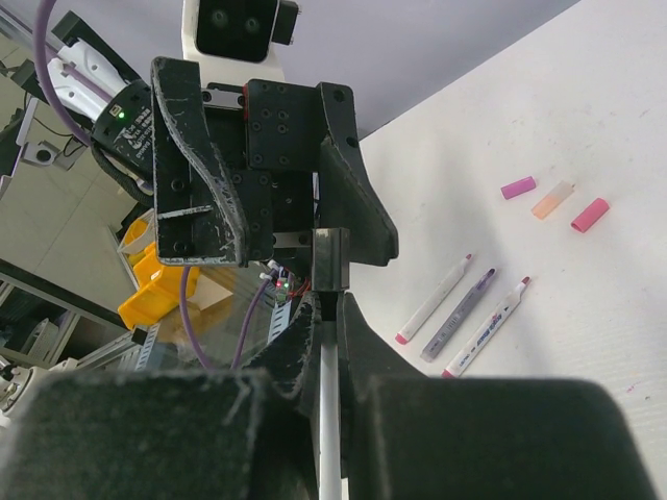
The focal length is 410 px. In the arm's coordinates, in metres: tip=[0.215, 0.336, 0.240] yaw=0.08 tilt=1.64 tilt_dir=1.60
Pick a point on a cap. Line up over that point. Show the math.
Cap: at (598, 207)
Where the gripper would land: (536, 457)
Error right in the picture ~ 0.114 m
Error up in the picture ~ 0.172 m
Picture right, in the arm's axes = (cos(yaw), sin(yaw)) = (cos(0.08), sin(0.08)) = (0.997, 0.080)
Picture up, in the arm's axes = (-sin(yaw), cos(yaw)) = (-0.080, 0.997)
Move = error right * picture right + error up * picture up = 0.114 * (0.997, 0.080) + 0.172 * (-0.080, 0.997) = (0.100, 0.181) m
Target = tip + move = (0.215, 0.336) + (0.100, 0.181) = (0.315, 0.517) m
Distance to move = sqrt(0.100**2 + 0.181**2) = 0.207 m
Lined up already (within 0.02 m)? 0.207 >= 0.02, so no
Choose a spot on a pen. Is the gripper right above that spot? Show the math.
Pen: at (431, 349)
Where the gripper would land: (536, 457)
Error right in the picture ~ -0.057 m
Error up in the picture ~ 0.100 m
Picture right, in the arm's axes = (cos(yaw), sin(yaw)) = (cos(0.08), sin(0.08)) = (0.997, 0.080)
Picture up, in the arm's axes = (-sin(yaw), cos(yaw)) = (-0.080, 0.997)
Move = error right * picture right + error up * picture up = -0.057 * (0.997, 0.080) + 0.100 * (-0.080, 0.997) = (-0.065, 0.095) m
Target = tip + move = (0.215, 0.336) + (-0.065, 0.095) = (0.150, 0.431) m
Distance to move = sqrt((-0.065)**2 + 0.095**2) = 0.115 m
Lined up (within 0.02 m)? 0.115 >= 0.02, so no
